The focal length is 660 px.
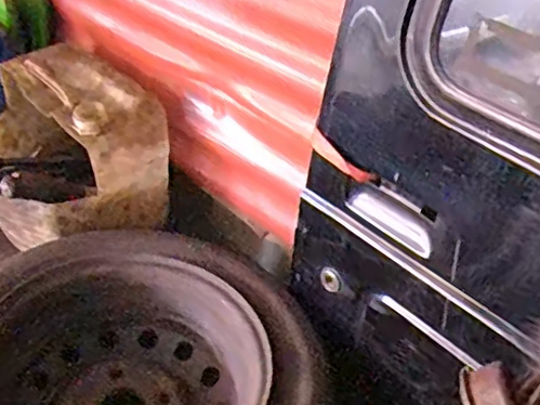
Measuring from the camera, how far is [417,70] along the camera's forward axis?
675 mm

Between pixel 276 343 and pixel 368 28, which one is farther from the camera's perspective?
pixel 276 343

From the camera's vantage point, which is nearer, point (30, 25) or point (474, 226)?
point (474, 226)

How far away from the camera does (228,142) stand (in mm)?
1112

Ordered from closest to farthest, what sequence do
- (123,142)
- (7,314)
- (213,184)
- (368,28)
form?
1. (368,28)
2. (7,314)
3. (123,142)
4. (213,184)

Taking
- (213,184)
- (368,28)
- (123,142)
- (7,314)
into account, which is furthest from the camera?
(213,184)

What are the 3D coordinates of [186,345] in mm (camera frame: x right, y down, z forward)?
(-121, 208, 931)

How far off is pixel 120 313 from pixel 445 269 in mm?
455

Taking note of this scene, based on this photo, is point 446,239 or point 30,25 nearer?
point 446,239

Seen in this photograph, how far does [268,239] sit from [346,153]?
1.249 ft

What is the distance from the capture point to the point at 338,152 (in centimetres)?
78.2

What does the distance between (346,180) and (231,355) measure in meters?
0.310

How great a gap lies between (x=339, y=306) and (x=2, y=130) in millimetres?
692

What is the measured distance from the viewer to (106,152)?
3.288 ft

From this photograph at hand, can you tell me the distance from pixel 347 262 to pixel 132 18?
0.600m

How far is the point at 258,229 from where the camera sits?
1.127 m

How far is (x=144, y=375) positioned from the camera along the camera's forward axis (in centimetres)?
89.5

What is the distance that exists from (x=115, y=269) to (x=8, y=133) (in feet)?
1.344

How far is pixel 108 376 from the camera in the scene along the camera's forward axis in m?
0.875

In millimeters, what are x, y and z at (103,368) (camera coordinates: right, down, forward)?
(-232, 231, 878)

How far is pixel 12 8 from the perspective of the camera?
1.147 metres

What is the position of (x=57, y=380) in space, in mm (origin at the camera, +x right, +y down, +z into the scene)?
(-283, 237, 834)

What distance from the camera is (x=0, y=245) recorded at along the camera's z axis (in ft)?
4.098
